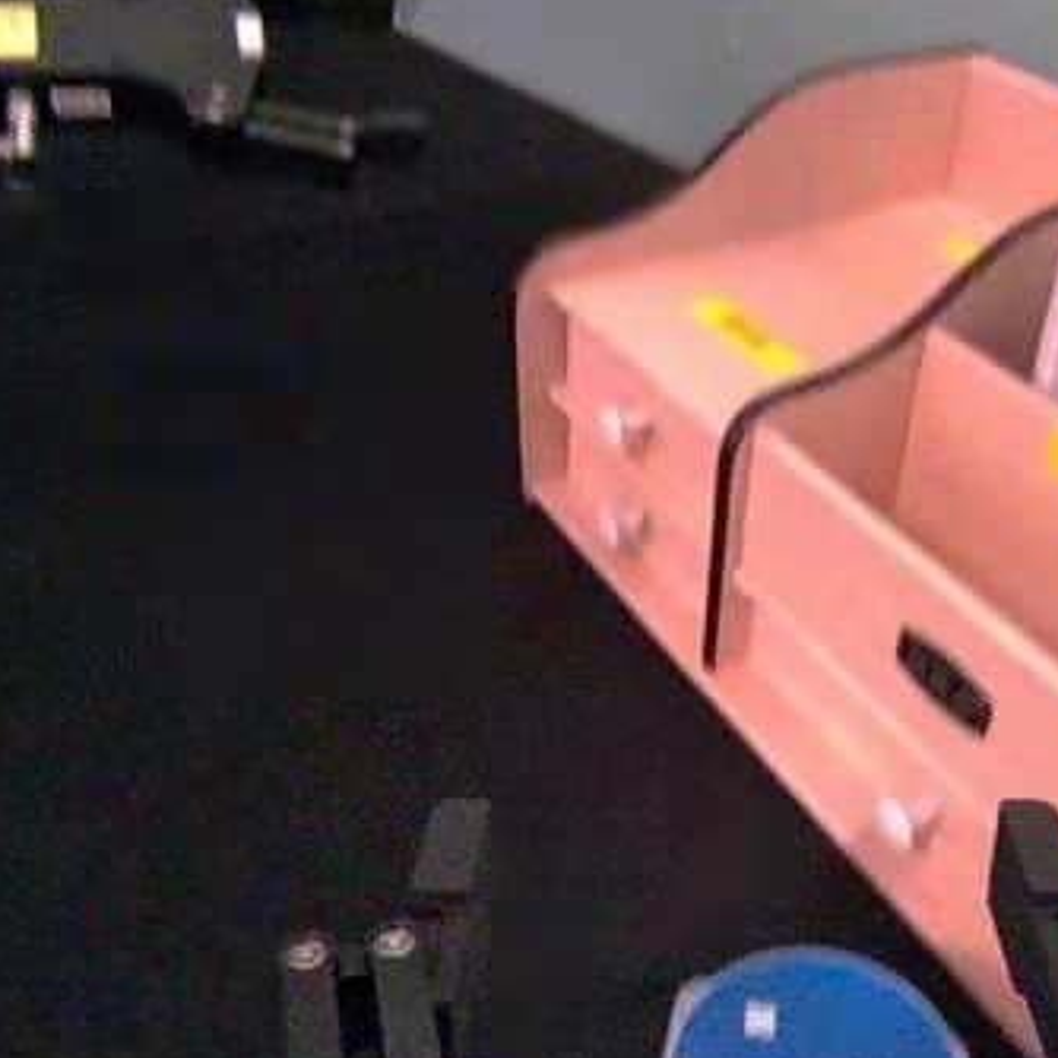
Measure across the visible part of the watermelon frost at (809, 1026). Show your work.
Actual size ≈ 5.3 cm
Opposite edges: (668, 1017), (959, 1037)
Size in pixels = √((959 − 668)² + (1037 − 1017)²) = 292 px
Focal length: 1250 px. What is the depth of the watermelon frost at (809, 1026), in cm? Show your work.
Depth = focal length × actual size / size in pixels = 1250 × 5.3 / 292 = 22.7 cm
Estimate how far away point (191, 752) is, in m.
0.34
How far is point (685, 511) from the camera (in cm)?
36.9
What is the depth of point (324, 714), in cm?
35.8
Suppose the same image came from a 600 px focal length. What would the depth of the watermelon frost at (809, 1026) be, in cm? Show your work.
Depth = focal length × actual size / size in pixels = 600 × 5.3 / 292 = 10.9 cm
